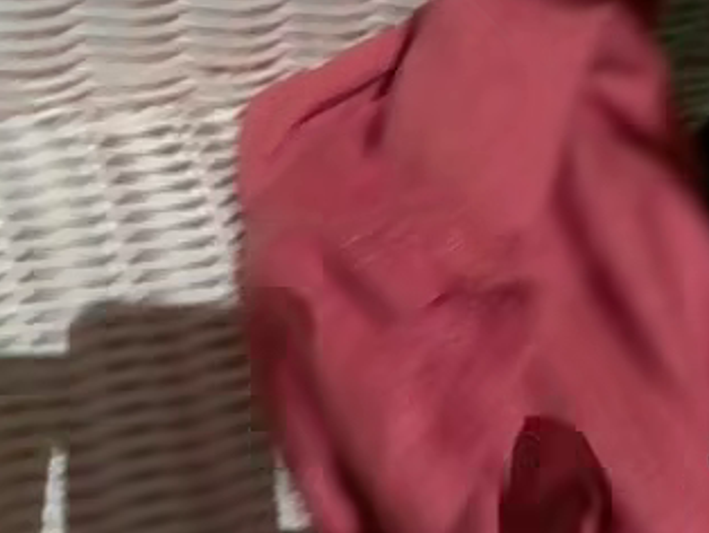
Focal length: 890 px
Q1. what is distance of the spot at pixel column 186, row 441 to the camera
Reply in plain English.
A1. The spot at pixel column 186, row 441 lies at roughly 19.3 centimeters from the camera.

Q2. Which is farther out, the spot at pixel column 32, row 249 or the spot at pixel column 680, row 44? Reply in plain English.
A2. Between the spot at pixel column 680, row 44 and the spot at pixel column 32, row 249, the one that lies farther from the camera is the spot at pixel column 680, row 44.

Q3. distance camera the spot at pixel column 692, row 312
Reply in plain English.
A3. The spot at pixel column 692, row 312 is at a depth of 18.4 centimeters.

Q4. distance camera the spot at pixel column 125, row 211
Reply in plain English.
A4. The depth of the spot at pixel column 125, row 211 is 20.0 centimeters.

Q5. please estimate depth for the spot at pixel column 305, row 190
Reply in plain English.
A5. Seen from the camera, the spot at pixel column 305, row 190 lies at a depth of 19.3 centimeters.

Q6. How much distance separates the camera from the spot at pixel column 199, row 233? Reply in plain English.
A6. Looking through the camera, the spot at pixel column 199, row 233 is about 20.6 centimeters away.

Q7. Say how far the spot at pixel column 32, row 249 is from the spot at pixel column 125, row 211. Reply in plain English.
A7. The 3D distance between the spot at pixel column 32, row 249 and the spot at pixel column 125, row 211 comes to 2.3 centimeters.

